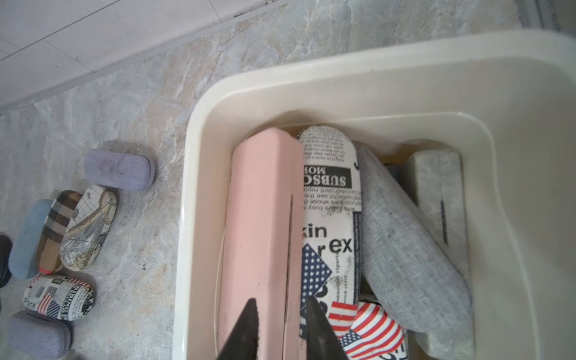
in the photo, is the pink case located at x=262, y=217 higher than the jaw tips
Yes
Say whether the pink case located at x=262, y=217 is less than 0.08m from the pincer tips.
Yes
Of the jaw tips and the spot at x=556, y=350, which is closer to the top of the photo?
The jaw tips
